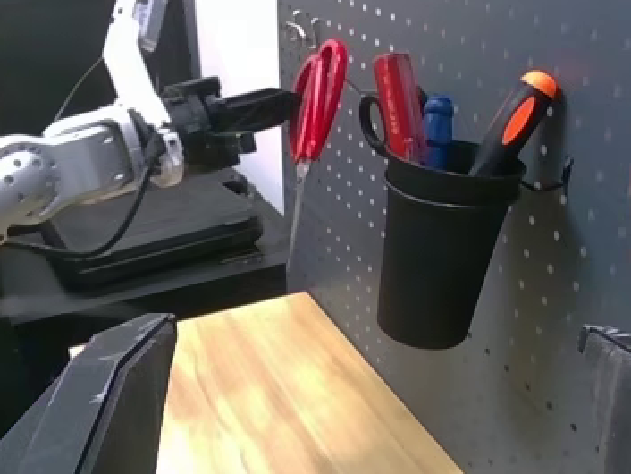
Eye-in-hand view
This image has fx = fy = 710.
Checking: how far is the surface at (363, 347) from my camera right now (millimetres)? 758
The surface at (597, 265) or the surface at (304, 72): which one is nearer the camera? surface at (597, 265)
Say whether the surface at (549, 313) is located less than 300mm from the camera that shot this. nope
